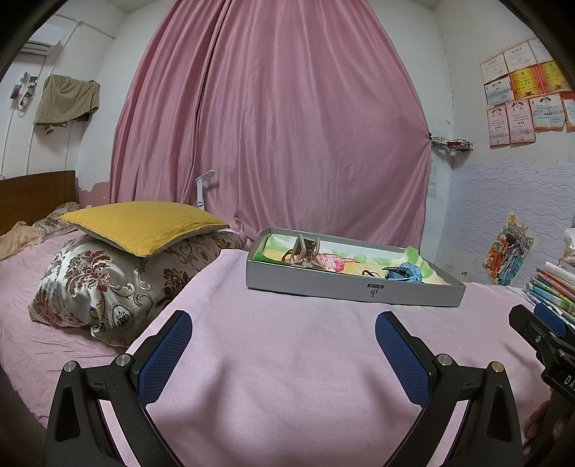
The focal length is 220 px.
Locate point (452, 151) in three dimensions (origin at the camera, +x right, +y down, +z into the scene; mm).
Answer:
(1253, -740, 1165)

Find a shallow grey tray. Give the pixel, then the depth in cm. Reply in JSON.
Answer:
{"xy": [352, 286], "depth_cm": 26.5}

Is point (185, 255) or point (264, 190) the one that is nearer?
point (185, 255)

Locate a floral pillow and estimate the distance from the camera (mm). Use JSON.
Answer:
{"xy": [108, 284], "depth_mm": 371}

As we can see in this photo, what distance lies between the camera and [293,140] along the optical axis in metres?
1.270

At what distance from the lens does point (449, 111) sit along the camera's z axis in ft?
3.573

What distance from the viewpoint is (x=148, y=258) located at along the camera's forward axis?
20.36 inches

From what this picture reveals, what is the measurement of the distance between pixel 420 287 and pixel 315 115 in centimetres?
128.2

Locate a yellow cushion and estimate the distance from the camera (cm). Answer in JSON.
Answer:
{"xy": [144, 225], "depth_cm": 48.2}

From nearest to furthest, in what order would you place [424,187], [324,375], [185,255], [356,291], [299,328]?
[324,375]
[299,328]
[356,291]
[185,255]
[424,187]

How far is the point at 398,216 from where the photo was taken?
4.350 ft

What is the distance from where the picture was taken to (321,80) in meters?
1.112

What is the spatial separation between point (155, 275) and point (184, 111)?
4.320 feet

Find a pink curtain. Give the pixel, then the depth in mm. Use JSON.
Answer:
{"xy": [288, 126], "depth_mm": 1248}

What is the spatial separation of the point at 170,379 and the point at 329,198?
1.341 m

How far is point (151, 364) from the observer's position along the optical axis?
63 mm

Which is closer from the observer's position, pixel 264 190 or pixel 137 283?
pixel 137 283

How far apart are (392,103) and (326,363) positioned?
1.585 m

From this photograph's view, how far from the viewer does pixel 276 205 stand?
55.67 inches

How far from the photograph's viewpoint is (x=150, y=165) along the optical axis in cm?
138.1

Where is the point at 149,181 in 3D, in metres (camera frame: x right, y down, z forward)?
(-1.042, -0.529, 1.421)
